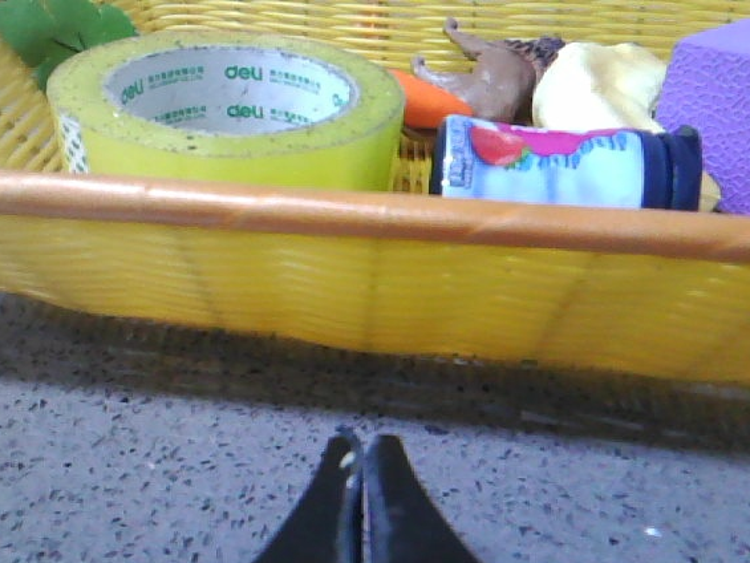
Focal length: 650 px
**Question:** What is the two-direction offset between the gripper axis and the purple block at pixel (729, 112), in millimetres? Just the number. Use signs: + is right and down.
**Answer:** (+139, -52)

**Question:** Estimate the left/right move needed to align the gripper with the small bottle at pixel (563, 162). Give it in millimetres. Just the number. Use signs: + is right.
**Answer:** +62

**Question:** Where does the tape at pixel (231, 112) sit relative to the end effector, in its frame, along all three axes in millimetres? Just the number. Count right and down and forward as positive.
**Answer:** (-50, -52, +169)

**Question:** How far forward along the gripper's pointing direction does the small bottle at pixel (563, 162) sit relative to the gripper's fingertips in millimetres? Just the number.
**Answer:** 102

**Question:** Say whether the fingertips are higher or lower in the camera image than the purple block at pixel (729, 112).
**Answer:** lower

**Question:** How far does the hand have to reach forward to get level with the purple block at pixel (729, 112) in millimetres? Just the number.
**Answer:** 155

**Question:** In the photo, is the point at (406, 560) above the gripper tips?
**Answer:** no

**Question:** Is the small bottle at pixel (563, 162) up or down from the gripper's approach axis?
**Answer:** up

